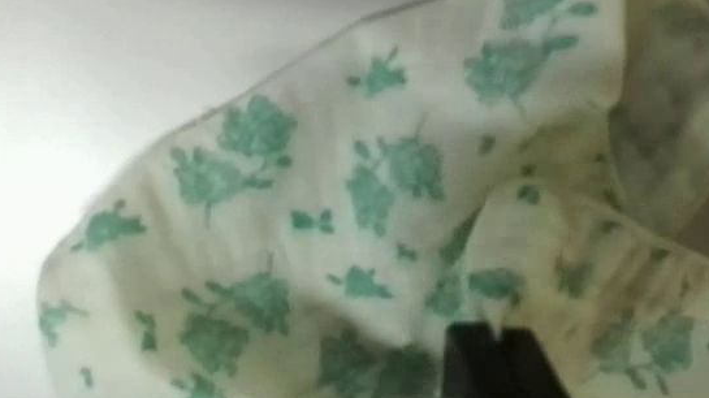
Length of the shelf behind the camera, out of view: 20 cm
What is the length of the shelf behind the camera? 20 cm
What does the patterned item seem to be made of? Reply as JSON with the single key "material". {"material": "fabric"}
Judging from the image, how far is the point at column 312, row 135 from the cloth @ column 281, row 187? ~1.2 centimetres
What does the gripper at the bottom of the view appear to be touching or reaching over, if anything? The flower-patterned cloth
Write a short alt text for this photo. Crumpled floral item on a pale surface
